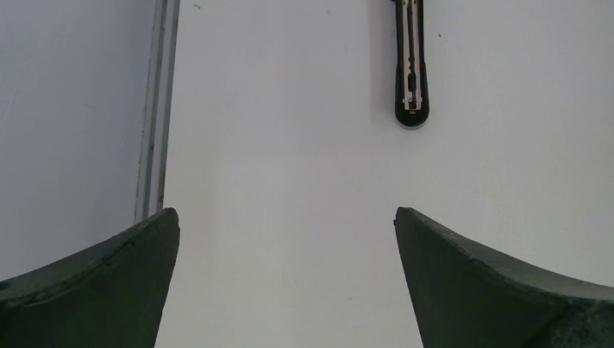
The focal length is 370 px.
The z-distance from the camera to the point at [422, 290] is 12.2 centimeters.
The point at [228, 157] appears at a camera distance of 37.5 centimeters.
Seen from the camera, the point at [402, 224] lies at a depth of 14.4 centimeters.
The estimated depth of the point at [416, 274] from the camera is 12.7 centimeters.
From the viewpoint of this photo, the point at [12, 187] is 29.2 centimeters away.
